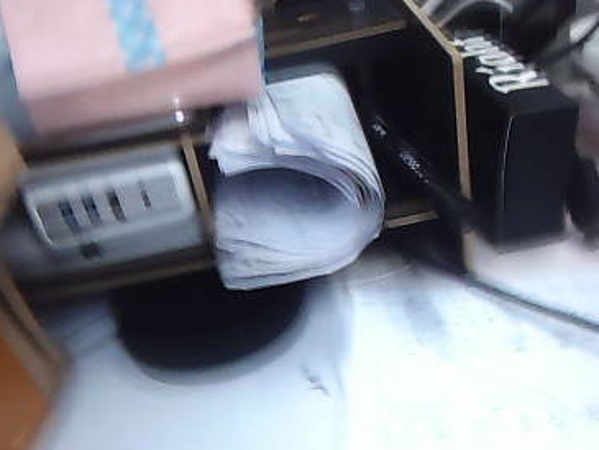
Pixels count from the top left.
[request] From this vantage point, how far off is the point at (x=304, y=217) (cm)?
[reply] 36.0
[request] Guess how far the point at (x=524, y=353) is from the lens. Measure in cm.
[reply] 34.2
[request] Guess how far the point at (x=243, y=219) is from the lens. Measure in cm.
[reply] 35.7
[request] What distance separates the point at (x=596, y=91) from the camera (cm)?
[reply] 54.3
